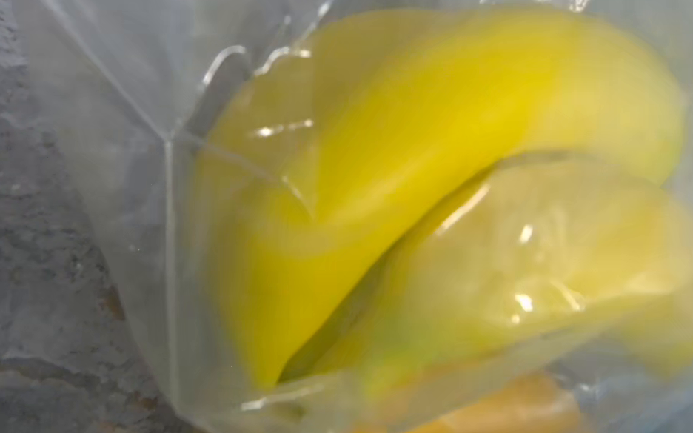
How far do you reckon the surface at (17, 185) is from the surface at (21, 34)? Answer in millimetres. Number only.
34
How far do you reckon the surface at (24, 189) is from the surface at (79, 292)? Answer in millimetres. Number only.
26
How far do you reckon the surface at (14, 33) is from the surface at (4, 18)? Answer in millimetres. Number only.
4
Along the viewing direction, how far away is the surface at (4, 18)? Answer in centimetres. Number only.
10.9
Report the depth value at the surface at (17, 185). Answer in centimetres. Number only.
10.9
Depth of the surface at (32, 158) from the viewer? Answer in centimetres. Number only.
11.1
